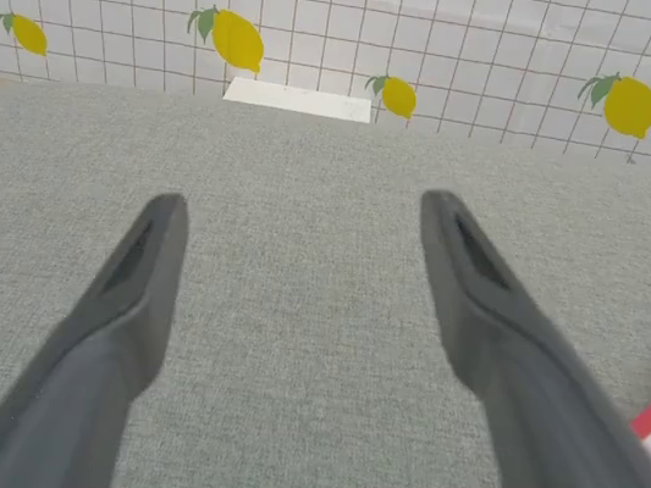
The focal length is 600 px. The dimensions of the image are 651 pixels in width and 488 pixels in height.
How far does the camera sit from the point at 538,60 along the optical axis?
870 mm

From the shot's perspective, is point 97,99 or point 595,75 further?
point 595,75

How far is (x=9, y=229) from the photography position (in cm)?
28.6

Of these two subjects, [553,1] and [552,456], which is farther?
[553,1]

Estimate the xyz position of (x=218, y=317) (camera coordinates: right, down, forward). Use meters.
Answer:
(-0.047, 0.031, 0.258)

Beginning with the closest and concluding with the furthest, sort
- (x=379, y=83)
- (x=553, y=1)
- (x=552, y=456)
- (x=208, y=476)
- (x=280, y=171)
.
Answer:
1. (x=552, y=456)
2. (x=208, y=476)
3. (x=280, y=171)
4. (x=553, y=1)
5. (x=379, y=83)

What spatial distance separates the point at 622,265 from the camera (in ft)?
1.063

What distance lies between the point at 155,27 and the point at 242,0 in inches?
5.85

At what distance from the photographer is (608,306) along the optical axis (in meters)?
0.297

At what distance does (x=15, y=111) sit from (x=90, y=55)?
612mm

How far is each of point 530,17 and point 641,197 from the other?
532mm

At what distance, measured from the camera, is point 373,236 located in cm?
31.5

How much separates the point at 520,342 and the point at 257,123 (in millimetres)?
323

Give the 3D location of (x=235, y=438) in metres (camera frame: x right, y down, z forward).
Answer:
(-0.033, 0.067, 0.218)

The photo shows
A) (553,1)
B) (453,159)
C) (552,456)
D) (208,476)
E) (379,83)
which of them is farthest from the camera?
(379,83)

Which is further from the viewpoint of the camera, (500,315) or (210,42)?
(210,42)

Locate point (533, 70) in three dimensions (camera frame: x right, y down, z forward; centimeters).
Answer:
(30.0, -25.5, 87.8)

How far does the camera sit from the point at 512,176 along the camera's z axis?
1.272 feet

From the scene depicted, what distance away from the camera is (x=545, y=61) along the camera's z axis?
2.852 feet

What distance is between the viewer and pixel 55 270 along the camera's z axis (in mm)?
268

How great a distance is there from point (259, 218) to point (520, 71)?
2.283ft

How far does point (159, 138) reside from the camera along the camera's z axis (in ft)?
1.216

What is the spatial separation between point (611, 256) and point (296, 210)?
0.545 feet
